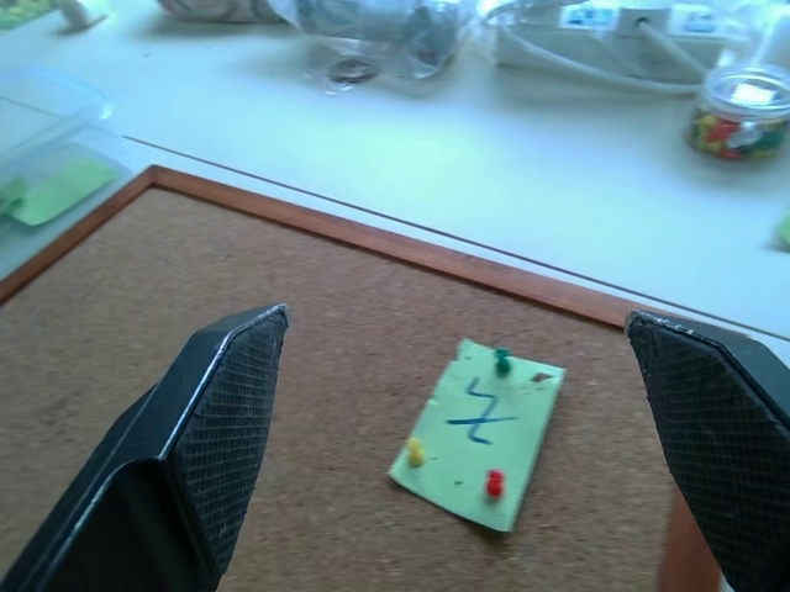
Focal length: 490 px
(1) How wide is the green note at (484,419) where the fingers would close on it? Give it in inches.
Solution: 1.9 inches.
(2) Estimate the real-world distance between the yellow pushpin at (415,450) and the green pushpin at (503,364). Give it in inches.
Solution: 2.2 inches.
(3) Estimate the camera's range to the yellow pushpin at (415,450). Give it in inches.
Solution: 7.8 inches.
